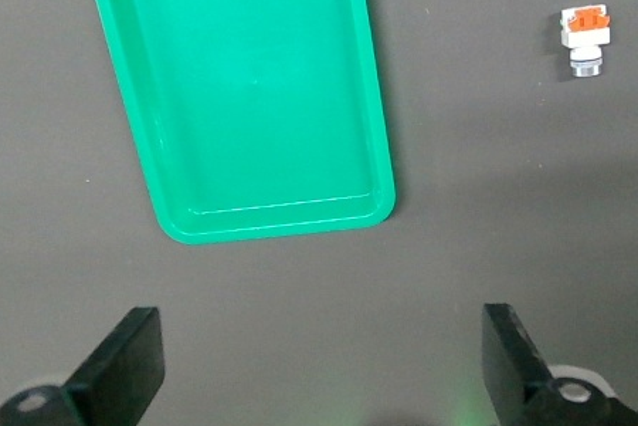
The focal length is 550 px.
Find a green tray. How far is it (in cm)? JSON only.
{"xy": [233, 7], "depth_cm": 55.2}
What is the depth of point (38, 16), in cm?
57.6
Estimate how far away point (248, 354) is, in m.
0.672
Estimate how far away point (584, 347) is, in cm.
62.1
